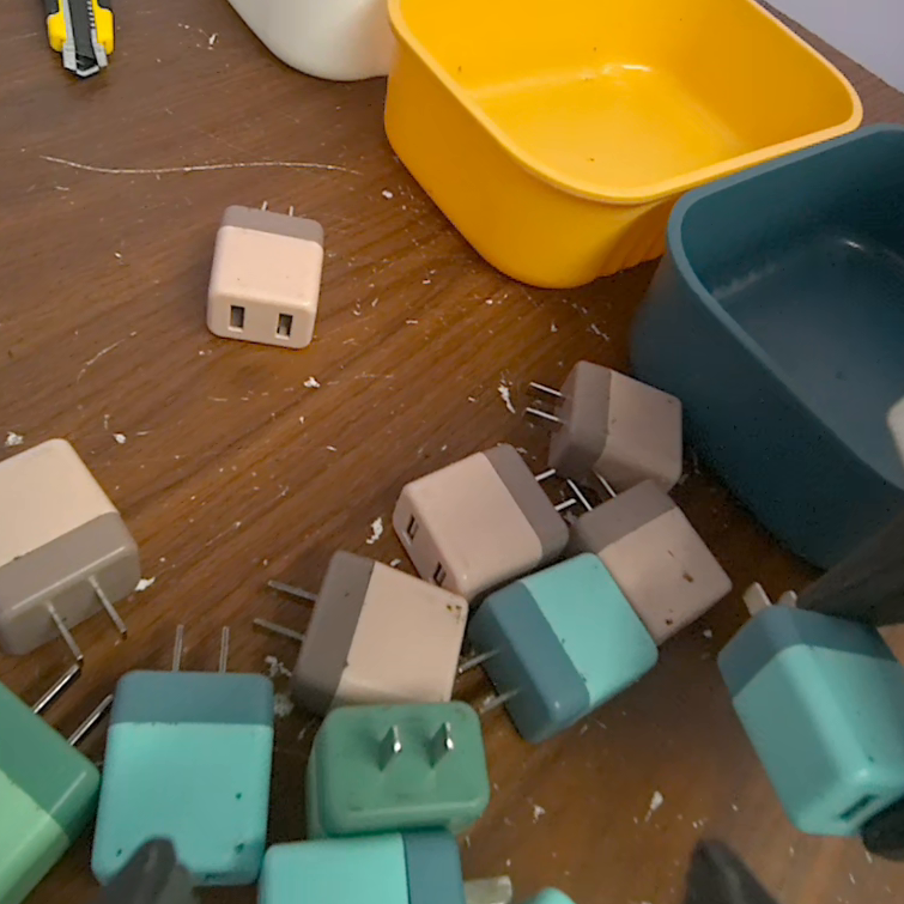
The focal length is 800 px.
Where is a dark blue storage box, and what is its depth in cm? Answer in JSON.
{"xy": [849, 258], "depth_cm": 45.4}
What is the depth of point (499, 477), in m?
0.277
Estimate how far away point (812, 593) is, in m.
0.217
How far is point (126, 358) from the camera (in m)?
0.300
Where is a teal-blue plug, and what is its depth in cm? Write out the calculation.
Position in the image: (842, 727)
Edges: (751, 740), (900, 665)
Size in the image = sqrt((900 - 751)**2 + (740 - 665)**2) = 167 px
True size ~ 4.1 cm
Distance = focal length * true size / size in the image = 800 * 4.1 / 167 = 19.6 cm
